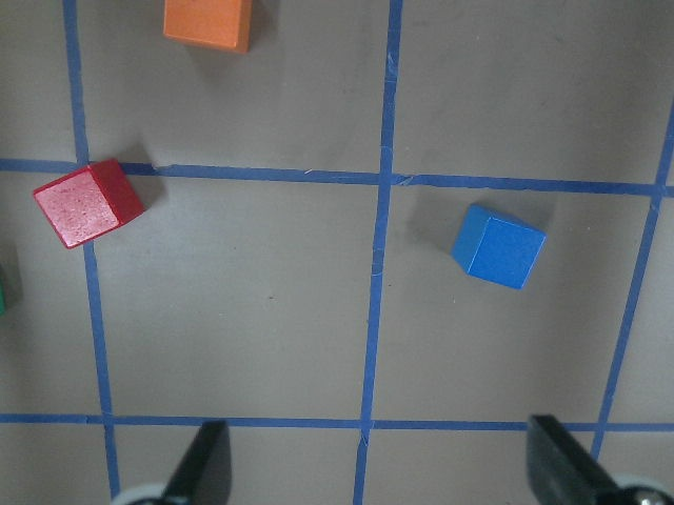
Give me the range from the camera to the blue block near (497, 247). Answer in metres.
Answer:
Approximately 0.374 m.
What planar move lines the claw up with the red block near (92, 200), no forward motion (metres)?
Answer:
0.192 m left and 0.073 m up to line up with the red block near (92, 200).
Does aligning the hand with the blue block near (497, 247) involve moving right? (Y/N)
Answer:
Y
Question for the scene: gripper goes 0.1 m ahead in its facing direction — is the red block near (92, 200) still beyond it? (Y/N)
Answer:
Y
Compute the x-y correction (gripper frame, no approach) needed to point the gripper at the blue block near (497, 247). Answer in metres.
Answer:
In the gripper's frame, pointing the fingers straight at the blue block near (497, 247) calls for a shift of 0.108 m right and 0.037 m up.
